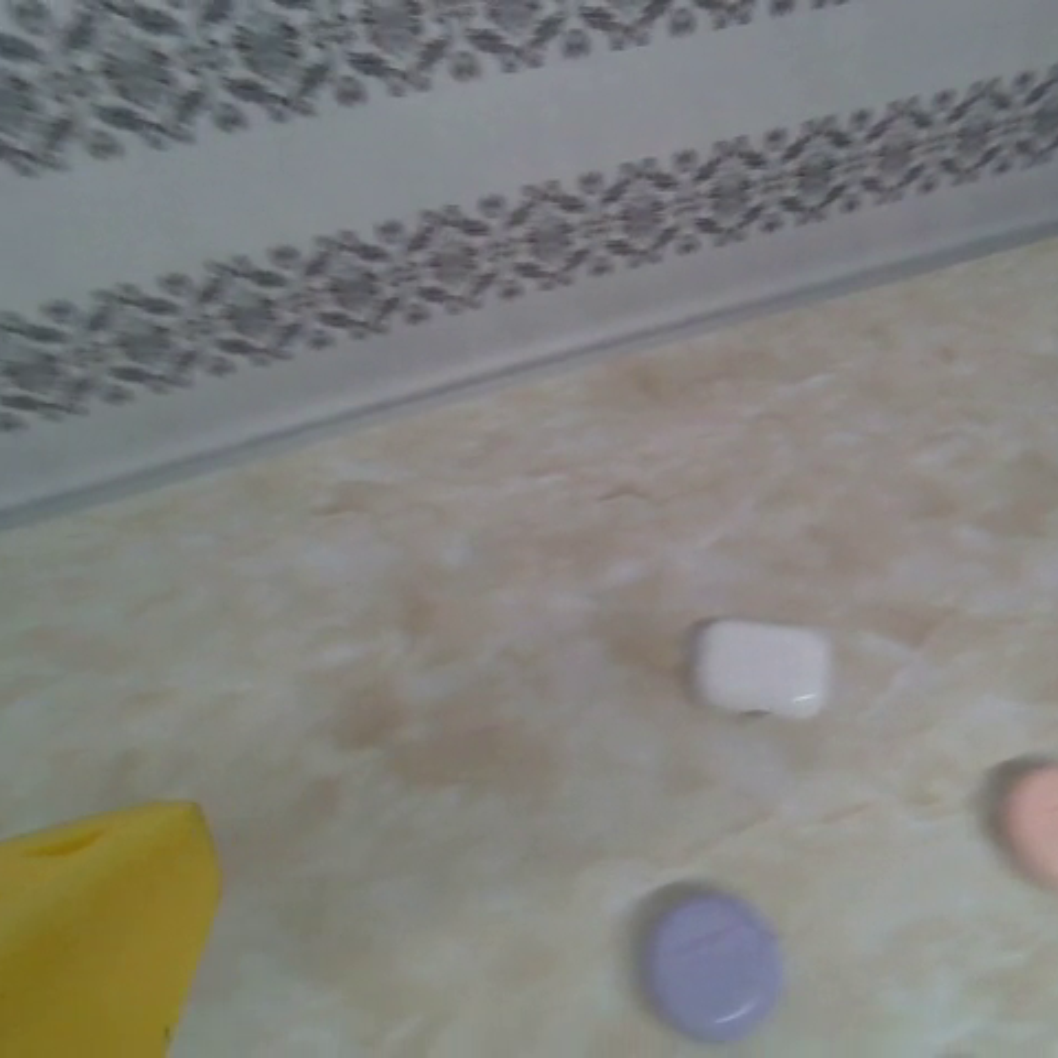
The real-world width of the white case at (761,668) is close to 41mm.
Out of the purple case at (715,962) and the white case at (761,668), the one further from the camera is the white case.
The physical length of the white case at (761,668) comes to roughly 63mm.
